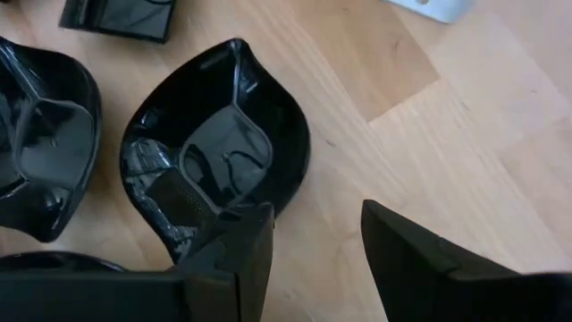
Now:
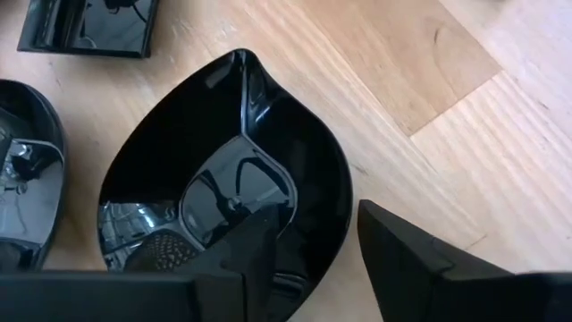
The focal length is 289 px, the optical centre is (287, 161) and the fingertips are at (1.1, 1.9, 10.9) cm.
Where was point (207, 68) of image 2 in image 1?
[211, 50]
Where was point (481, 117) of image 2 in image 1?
[423, 112]
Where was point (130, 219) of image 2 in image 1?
[154, 157]
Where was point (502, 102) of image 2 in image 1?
[439, 102]
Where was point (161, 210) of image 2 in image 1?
[171, 155]
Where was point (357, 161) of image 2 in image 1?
[328, 136]
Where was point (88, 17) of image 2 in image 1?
[117, 4]
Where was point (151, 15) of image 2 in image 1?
[170, 8]
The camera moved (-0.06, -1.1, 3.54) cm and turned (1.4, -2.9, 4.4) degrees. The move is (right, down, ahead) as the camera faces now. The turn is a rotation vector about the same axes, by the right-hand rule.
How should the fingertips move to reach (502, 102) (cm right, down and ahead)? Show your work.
In image 1: (439, 102)
Lens distortion: small
With the camera's turn undone = (439, 102) rotated by (-1.4, 2.9, -4.4) degrees = (452, 95)
Disparity in x = 452 - 502 = -50 px
Pixels from centre = 452 - 287 = 165 px
Depth = (focal length * move right - pixels from centre * move ahead) / disparity = (289 * (-0.06) - 165 * 3.54) / (-50) = (-17.34 - 584.1) / (-50) = -601.44 / (-50) = 12.0 cm
Right of the camera: about 9.1 cm
Down from the camera: about -2.5 cm
Offset = (right, down, depth) - fingertips = (9.1, -2.5, 12.0) - (1.1, 1.9, 10.9) = (8.0, -4.4, 1.1) cm
Would closing now pinch that exact spot? no
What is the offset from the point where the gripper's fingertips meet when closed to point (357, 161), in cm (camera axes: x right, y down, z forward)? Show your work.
In image 1: (328, 136)
Lens distortion: small
With the camera's turn undone = (328, 136) rotated by (-1.4, 2.9, -4.4) degrees = (341, 139)
Disparity in y = 139 - 161 = -22 px
Pixels from centre = 139 - 161 = -22 px
Depth = (focal length * move down - pixels from centre * move ahead) / disparity = (289 * (-1.1) - (-22) * 3.54) / (-22) = (-317.9 - (-77.88)) / (-22) = -240.02 / (-22) = 10.9 cm
Right of the camera = (x - centre x) * depth / focal length = (357 - 287) * 10.9 / 289 = 2.6 cm
Down from the camera = (y - centre y) * depth / focal length = (161 - 161) * 10.9 / 289 = 0.0 cm
Offset = (right, down, depth) - fingertips = (2.6, 0.0, 10.9) - (1.1, 1.9, 10.9) = (1.5, -1.9, 0.0) cm
Would closing now pinch that exact spot? maybe
